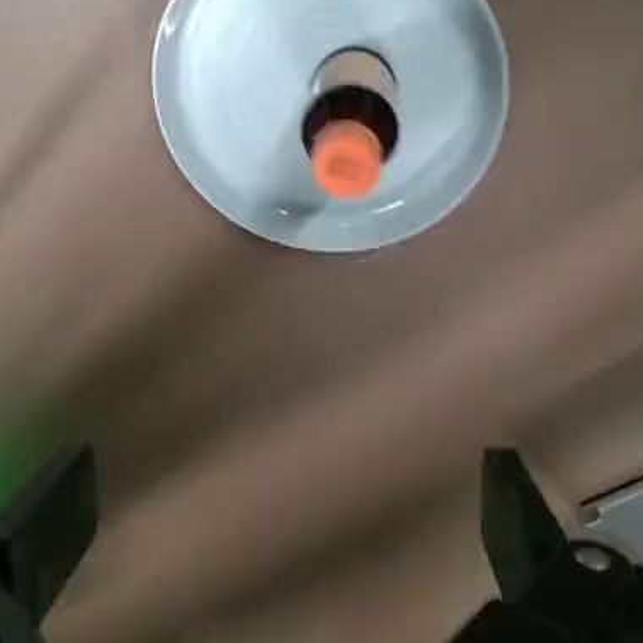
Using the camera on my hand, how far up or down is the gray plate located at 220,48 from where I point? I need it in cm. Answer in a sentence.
I'd say 12.7 cm up.
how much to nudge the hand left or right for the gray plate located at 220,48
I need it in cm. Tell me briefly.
5.1 cm to the left, approximately.
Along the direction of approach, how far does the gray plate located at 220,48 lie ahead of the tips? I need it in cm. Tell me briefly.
20.2 cm or so.
